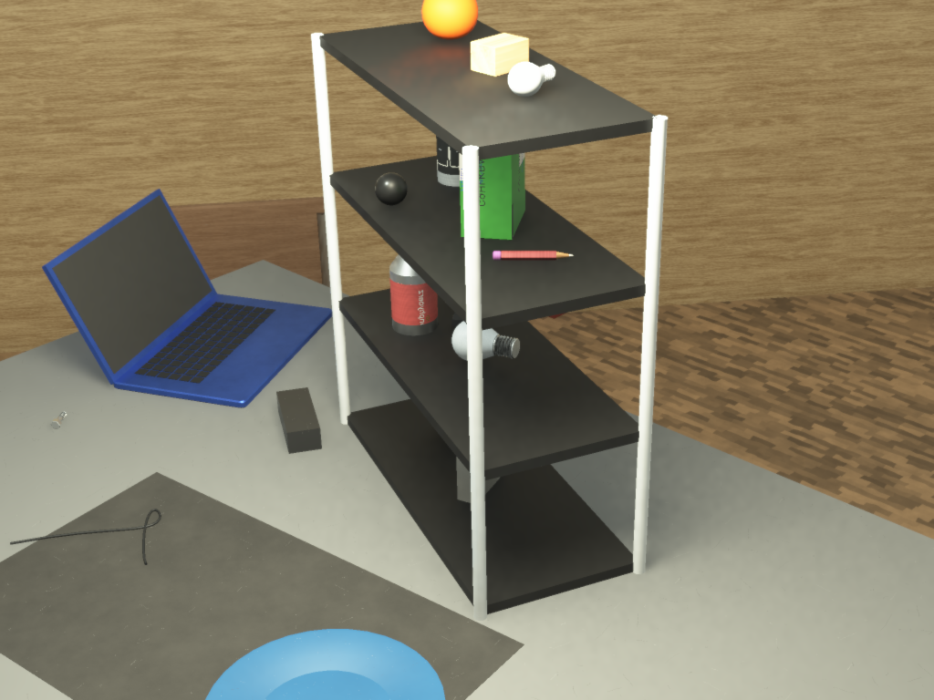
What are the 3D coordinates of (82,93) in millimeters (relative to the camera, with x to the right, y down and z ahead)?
(-1084, -724, 3760)

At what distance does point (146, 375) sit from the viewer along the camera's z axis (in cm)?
202.6

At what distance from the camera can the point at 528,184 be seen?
13.259 ft

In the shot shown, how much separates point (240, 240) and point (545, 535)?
4.672ft

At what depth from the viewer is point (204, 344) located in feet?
6.924

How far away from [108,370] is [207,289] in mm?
306

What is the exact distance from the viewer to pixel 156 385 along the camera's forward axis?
199.9cm

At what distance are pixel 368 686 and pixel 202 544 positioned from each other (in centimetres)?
34.9

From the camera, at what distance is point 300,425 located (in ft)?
6.042

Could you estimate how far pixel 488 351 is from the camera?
1625 mm

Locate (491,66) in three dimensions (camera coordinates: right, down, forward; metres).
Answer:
(0.027, -0.314, 1.472)

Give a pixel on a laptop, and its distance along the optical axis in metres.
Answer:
(172, 313), 2.168 metres

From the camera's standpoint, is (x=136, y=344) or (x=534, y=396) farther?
(x=136, y=344)

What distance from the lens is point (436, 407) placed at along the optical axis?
155.4 cm

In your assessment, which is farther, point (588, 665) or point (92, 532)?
point (92, 532)

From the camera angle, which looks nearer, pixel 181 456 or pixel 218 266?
pixel 181 456

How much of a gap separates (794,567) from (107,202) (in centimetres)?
282.5

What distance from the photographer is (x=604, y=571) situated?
1.567 metres
